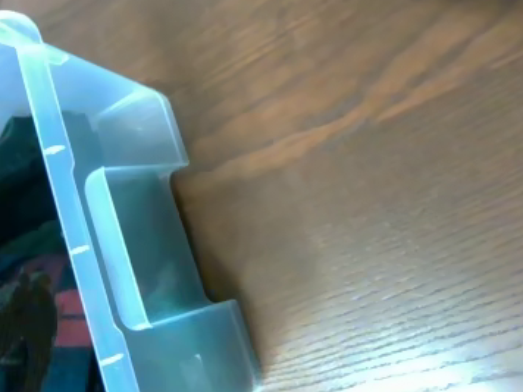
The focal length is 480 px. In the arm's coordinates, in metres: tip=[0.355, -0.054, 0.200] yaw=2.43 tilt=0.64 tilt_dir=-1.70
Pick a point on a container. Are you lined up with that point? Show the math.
Container: pixel (174, 353)
Spot straight below the gripper: (426, 228)
Gap right in the image ~ -0.115 m
Gap up in the image ~ -0.060 m
Image right, in the arm's axes = (cos(yaw), sin(yaw)) = (cos(2.43), sin(2.43)) = (-0.757, 0.653)
Image up, in the arm's axes = (-sin(yaw), cos(yaw)) = (-0.653, -0.757)
Move = gap right * image right + gap up * image up = -0.115 * (-0.757, 0.653) + (-0.060) * (-0.653, -0.757) = (0.126, -0.030) m
New position = tip + move = (0.355, -0.054) + (0.126, -0.030) = (0.481, -0.084) m
Distance to move = sqrt(0.126**2 + (-0.030)**2) = 0.130 m
Lined up (within 0.02 m)? 0.130 >= 0.02, so no
